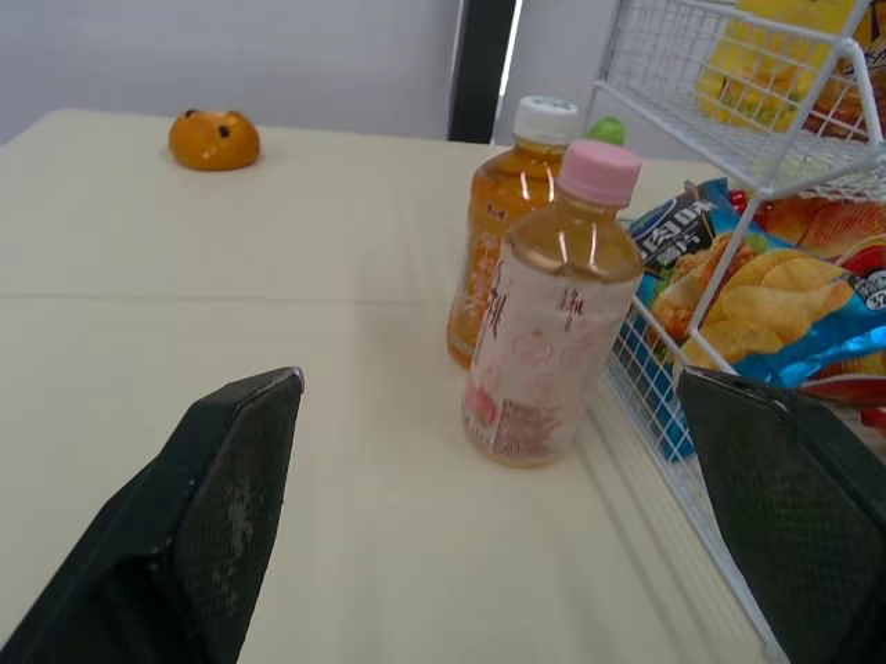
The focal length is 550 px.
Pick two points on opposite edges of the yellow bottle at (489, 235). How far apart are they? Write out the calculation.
Physical size ≈ 13.5 cm
Opposite edges: (450, 313), (558, 99)
Size in the image = √((558 - 450)² + (313 - 99)²) = 240 px
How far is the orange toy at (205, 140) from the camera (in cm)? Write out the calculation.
Physical size ≈ 8.4 cm
Opposite edges: (169, 140), (259, 140)
Size in the image = 259 - 169 = 90 px
Distance = focal length · physical size / size in the image = 550 · 8.4 / 90 = 51.3 cm
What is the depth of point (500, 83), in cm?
82.6
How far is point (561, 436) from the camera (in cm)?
26.7
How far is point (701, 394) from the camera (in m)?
0.10
